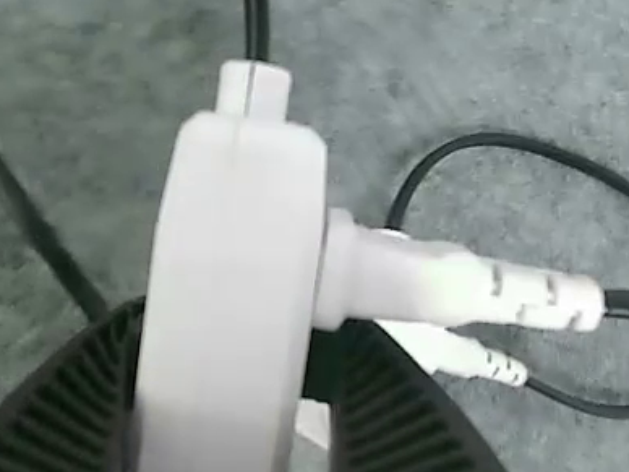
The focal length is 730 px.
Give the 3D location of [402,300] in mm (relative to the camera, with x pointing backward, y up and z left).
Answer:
(-101, -9, -12)

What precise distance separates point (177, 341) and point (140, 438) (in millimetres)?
14

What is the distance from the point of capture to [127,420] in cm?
9.7

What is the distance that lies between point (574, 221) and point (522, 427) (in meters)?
0.067

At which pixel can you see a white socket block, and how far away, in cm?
[232, 213], 9.5 cm

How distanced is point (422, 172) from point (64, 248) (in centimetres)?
10.4

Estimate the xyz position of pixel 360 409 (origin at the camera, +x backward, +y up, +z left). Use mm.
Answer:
(-100, -23, -6)

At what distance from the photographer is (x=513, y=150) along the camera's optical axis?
0.235 metres

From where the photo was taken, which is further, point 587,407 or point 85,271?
point 587,407

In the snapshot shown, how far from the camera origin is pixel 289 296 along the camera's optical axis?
0.096 m

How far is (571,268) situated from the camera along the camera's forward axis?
240 mm

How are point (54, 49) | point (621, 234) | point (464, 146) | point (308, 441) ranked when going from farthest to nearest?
1. point (621, 234)
2. point (464, 146)
3. point (308, 441)
4. point (54, 49)

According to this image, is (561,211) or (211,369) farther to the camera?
(561,211)

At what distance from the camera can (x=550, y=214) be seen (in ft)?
0.783

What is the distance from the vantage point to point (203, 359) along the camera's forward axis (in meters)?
0.096

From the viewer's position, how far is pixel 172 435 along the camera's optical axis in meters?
0.098

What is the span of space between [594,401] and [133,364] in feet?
0.592

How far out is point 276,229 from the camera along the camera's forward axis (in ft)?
0.314
